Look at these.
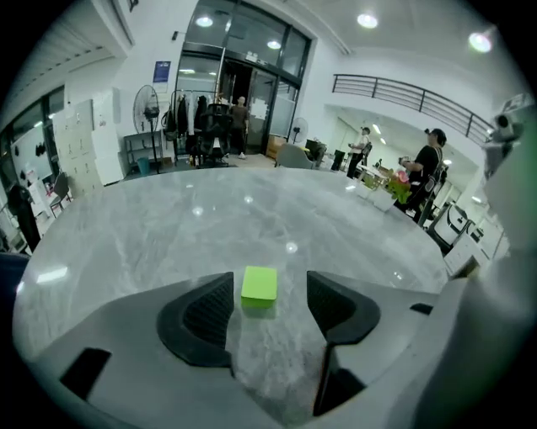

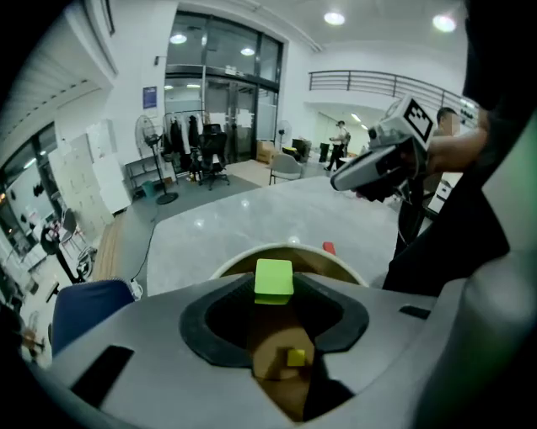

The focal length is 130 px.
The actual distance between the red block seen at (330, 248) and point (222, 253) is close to 33 cm.
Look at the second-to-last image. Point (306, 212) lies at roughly 26 cm from the camera.
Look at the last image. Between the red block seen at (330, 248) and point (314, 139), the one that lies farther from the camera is point (314, 139).
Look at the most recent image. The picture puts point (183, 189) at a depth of 227 cm.
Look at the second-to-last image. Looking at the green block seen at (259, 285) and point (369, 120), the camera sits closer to the green block seen at (259, 285).
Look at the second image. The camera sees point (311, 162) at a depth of 494 cm.
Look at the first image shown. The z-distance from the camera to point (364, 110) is 275 cm.
